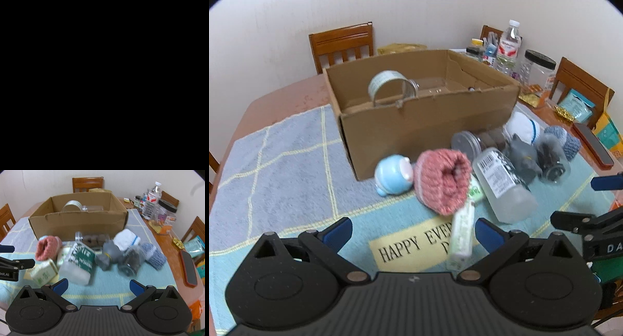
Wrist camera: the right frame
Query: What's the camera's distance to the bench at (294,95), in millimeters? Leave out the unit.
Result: 460
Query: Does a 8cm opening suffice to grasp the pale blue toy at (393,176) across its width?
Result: Yes.
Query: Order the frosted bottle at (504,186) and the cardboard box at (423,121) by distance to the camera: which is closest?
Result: frosted bottle
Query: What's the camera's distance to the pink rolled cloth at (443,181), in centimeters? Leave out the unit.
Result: 17.3
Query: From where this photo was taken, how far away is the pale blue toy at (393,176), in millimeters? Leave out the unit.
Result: 213
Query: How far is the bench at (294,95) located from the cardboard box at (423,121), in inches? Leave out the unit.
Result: 18.5
